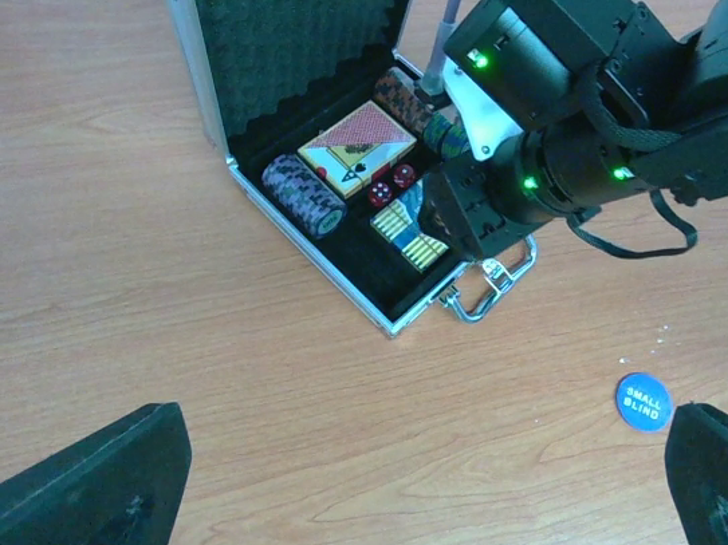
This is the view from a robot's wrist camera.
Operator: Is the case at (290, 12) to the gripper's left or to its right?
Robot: The answer is left.
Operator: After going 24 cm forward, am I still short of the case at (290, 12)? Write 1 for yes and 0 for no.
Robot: 1
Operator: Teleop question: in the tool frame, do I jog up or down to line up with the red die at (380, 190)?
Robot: It's down in the gripper's frame.
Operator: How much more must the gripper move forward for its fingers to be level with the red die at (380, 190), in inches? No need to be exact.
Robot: The red die at (380, 190): 15 in.
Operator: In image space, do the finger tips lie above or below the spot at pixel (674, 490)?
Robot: In the shot, the finger tips are above the spot at pixel (674, 490).
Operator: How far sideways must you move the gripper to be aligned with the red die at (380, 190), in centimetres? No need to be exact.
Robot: Approximately 4 cm left.
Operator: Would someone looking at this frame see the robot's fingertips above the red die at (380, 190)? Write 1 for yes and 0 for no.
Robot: 0.
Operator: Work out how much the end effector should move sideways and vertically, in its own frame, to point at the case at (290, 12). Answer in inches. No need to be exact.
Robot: Shift 4 in left and 3 in up.
